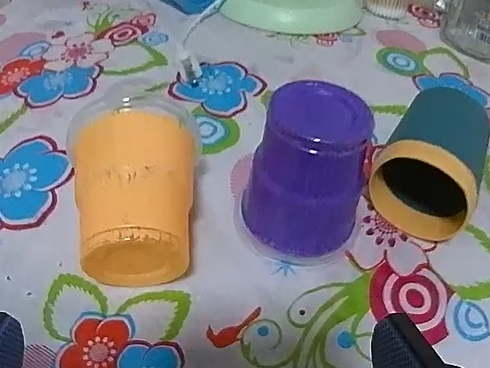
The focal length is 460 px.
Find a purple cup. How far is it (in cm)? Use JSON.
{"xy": [305, 187], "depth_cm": 21.7}
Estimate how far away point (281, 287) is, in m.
0.24
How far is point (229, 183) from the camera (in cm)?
29.0
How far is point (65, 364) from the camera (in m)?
0.20
